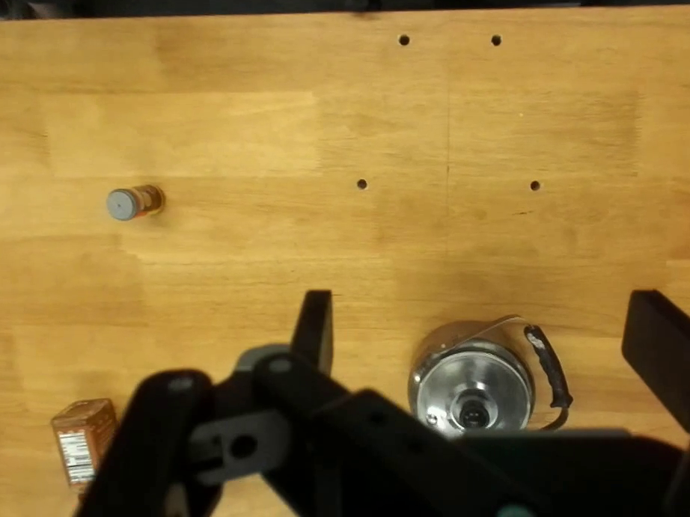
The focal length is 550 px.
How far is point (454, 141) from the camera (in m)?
0.498
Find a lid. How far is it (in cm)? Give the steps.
Position in the image: (474, 388)
Endpoints: (415, 393), (530, 382)
Span in pixels = √((530 − 415)² + (393 − 382)²) = 116 px
Real span ≈ 9.8 cm
Depth = focal length × real span ÷ span in pixels = 550 × 9.8 ÷ 116 = 46.5 cm
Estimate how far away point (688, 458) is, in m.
0.079
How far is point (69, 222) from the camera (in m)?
0.547
